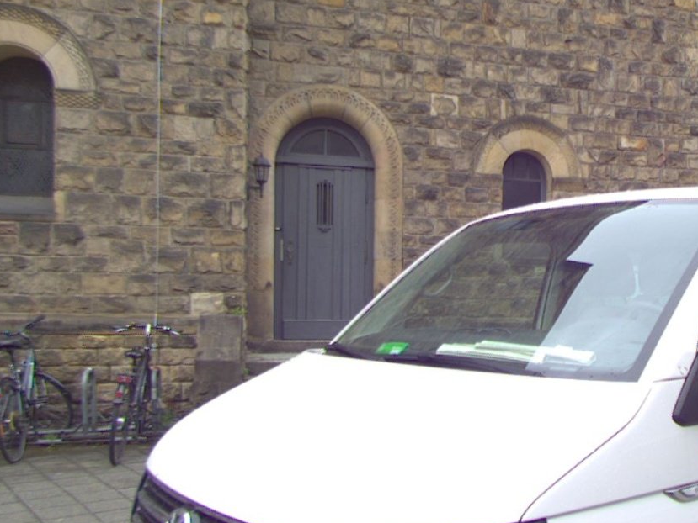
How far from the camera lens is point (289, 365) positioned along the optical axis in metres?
2.96

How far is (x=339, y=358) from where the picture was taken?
2.74 meters

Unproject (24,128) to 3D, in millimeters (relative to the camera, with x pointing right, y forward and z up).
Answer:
(-3275, 9621, 1308)

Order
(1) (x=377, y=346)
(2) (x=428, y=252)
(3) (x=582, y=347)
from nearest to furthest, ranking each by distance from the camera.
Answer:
(3) (x=582, y=347) → (1) (x=377, y=346) → (2) (x=428, y=252)

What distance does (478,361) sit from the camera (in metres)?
2.35

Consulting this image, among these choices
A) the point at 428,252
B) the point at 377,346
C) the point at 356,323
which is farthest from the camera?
the point at 428,252

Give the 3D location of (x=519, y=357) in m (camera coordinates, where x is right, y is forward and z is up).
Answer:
(0.47, 2.26, -0.26)

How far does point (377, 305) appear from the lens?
135 inches

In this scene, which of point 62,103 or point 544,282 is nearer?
point 544,282

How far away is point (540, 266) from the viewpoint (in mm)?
3982

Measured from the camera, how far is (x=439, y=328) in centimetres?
331

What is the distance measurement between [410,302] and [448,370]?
3.77ft

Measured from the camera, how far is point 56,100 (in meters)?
9.30

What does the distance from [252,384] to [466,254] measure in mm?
1166

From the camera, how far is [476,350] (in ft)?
7.91

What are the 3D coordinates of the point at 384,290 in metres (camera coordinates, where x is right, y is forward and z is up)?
(0.16, 3.50, -0.12)

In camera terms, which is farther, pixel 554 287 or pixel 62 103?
pixel 62 103

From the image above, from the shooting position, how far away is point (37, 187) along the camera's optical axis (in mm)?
9642

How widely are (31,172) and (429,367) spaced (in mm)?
8158

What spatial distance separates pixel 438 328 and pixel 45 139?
730 cm

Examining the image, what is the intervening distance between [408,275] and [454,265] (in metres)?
0.21

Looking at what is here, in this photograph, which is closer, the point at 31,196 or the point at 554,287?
the point at 554,287

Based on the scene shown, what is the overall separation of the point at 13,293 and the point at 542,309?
6659 millimetres
